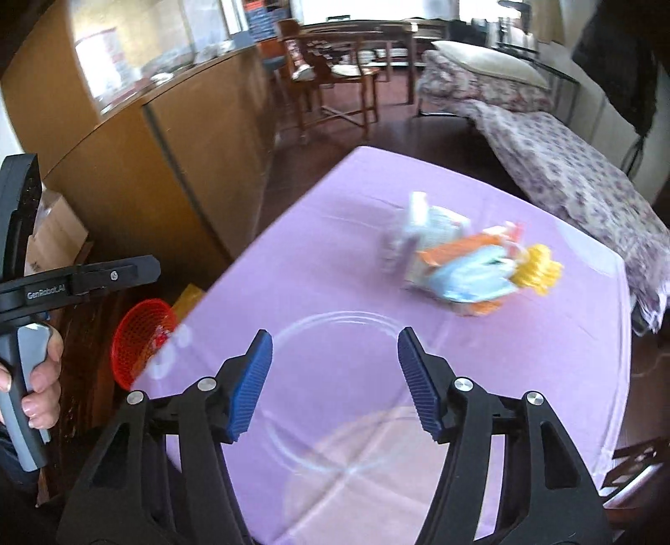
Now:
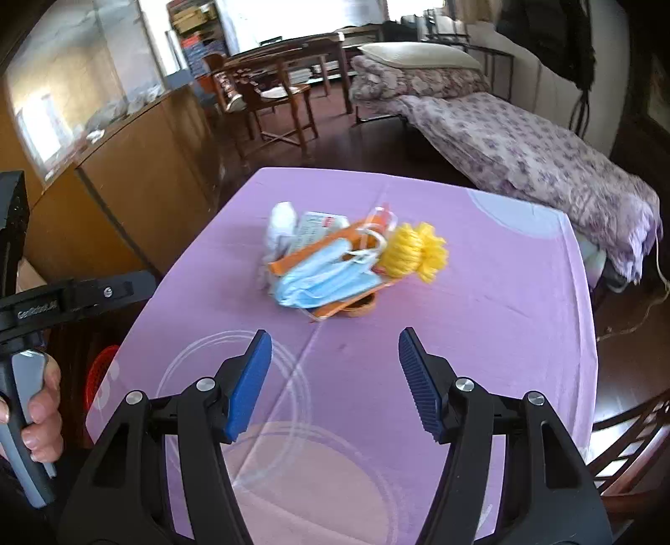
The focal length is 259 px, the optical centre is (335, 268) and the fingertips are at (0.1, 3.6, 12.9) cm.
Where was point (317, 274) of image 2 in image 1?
[473, 273]
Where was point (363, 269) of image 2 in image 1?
[504, 275]
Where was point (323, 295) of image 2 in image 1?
[477, 293]
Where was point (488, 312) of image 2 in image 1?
[568, 328]
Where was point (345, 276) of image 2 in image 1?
[492, 279]
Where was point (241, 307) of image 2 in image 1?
[363, 287]
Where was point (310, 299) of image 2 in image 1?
[468, 295]
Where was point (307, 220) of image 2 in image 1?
[435, 214]
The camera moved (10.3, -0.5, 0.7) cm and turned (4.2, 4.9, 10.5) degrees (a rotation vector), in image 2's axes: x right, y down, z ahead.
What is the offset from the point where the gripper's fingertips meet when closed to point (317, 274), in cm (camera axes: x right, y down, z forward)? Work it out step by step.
Match in image 1: (473, 273)
Lens distortion: too large to triangulate
Depth ≈ 17.2 cm
Right of the camera = (x - centre x) * depth / focal length = (317 - 335) * 17.2 / 259 = -1.2 cm
Down from the camera = (y - centre y) * depth / focal length = (274 - 268) * 17.2 / 259 = 0.4 cm
From the fingertips = (right, down, depth) - fingertips = (-1.2, 0.4, 17.2) - (0.1, 3.6, 12.9) = (-1.3, -3.2, 4.3) cm
Between the fingers? no
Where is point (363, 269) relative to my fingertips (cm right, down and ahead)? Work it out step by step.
Match in image 1: (504, 275)
Lens distortion: too large to triangulate
Depth ≈ 18.1 cm
Right of the camera = (x - centre x) * depth / focal length = (363 - 335) * 18.1 / 259 = 2.0 cm
Down from the camera = (y - centre y) * depth / focal length = (269 - 268) * 18.1 / 259 = 0.1 cm
From the fingertips = (right, down, depth) - fingertips = (2.0, 0.1, 18.1) - (0.1, 3.6, 12.9) = (1.9, -3.5, 5.2) cm
Between the fingers? no
